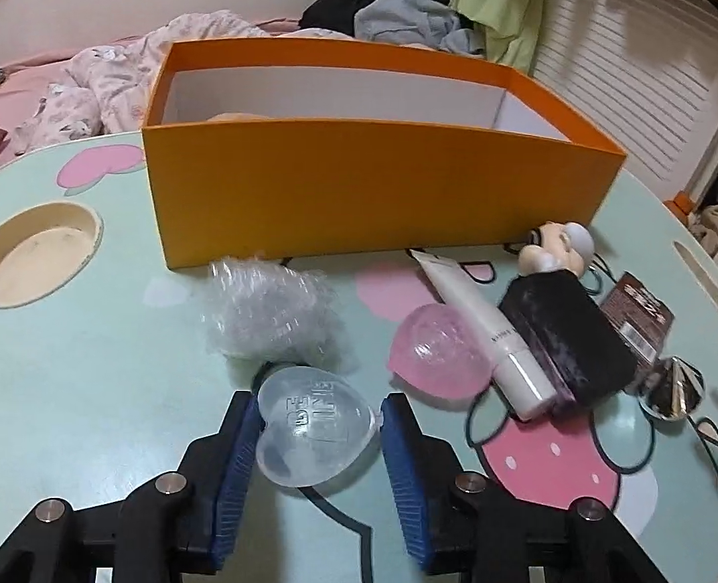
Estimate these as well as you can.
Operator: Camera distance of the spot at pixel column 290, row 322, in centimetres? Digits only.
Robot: 12.7
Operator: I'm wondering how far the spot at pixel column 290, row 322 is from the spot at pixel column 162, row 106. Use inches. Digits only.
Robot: 4.8
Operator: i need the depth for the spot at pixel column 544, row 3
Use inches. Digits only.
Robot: 32.0
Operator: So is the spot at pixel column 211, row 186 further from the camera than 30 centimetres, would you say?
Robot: no
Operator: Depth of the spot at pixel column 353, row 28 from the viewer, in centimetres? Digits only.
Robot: 113.2
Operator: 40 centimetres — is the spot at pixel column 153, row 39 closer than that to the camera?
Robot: no
